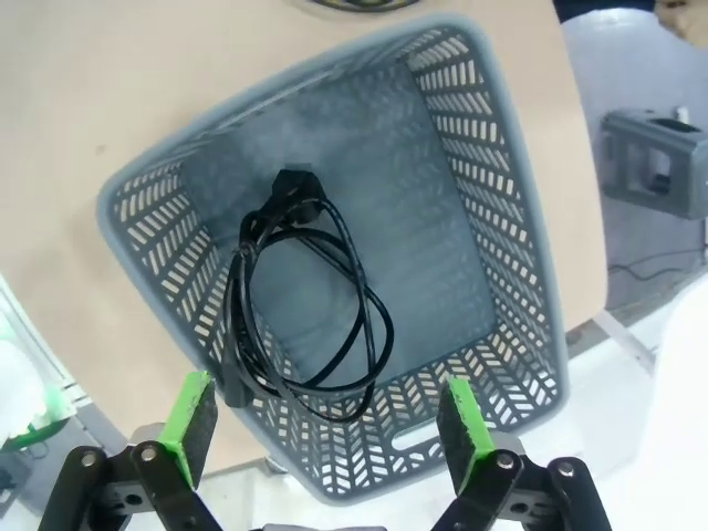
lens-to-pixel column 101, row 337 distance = 35.1 cm
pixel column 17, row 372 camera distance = 48.2 cm
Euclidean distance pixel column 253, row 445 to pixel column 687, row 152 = 132.3 cm
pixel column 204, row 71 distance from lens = 26.7 cm
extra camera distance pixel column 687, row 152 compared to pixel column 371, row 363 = 54.0 cm
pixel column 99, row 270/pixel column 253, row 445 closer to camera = pixel column 99, row 270
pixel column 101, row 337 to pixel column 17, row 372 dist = 34.1 cm
